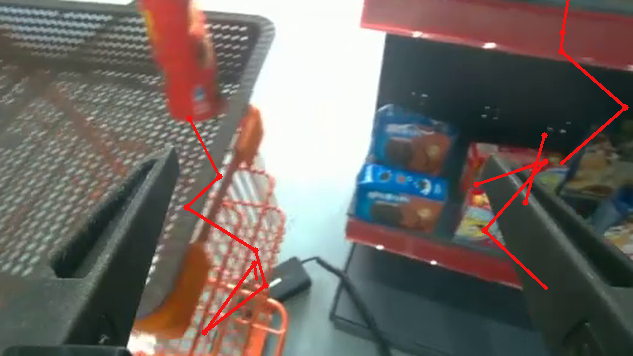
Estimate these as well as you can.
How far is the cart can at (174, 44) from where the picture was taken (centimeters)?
33.0 centimeters

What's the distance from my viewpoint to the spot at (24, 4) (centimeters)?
44.2 centimeters

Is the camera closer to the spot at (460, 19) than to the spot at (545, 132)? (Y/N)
Y

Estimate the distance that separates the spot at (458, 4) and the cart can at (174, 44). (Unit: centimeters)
23.5 centimeters

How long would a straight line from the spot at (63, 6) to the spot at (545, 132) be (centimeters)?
65.3 centimeters

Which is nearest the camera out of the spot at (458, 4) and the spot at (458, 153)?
the spot at (458, 4)

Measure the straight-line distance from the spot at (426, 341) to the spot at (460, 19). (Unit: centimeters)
72.7 centimeters

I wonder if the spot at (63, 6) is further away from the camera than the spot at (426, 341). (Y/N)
N

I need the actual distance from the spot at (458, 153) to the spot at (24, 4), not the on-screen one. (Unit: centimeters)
62.9 centimeters

